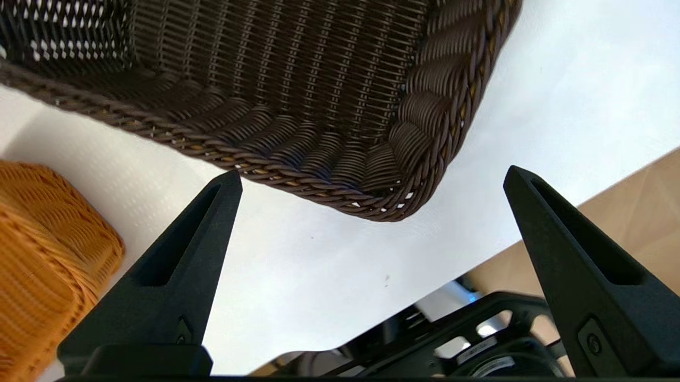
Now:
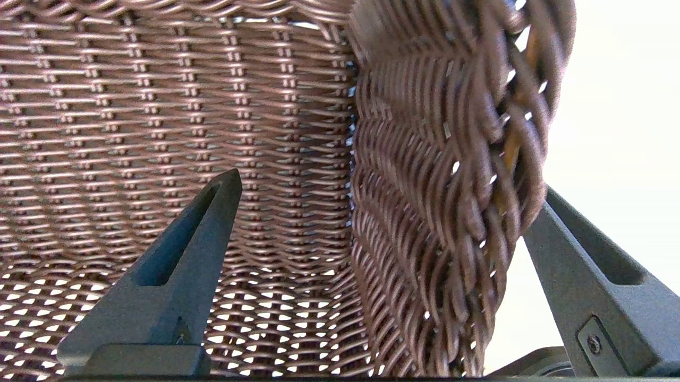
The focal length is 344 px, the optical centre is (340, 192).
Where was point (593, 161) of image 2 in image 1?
[549, 140]
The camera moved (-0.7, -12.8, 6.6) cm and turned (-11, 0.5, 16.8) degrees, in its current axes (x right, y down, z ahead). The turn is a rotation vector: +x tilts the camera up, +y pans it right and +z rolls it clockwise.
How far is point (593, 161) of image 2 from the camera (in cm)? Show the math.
Same point in image 1: (549, 140)
Lens distortion: small
Without the rotation = (549, 140) rotated by (11, -0.5, -16.8) degrees = (523, 8)
Parallax in y = 8 - 161 = -153 px
Pixels from centre = 8 - 192 = -184 px
Depth = (focal length · move down - pixels from centre · move ahead) / parallax = (344 · (-12.8) - (-184) · 6.6) / (-153) = (-4403.2 - (-1214.4)) / (-153) = -3188.8 / (-153) = 20.8 cm
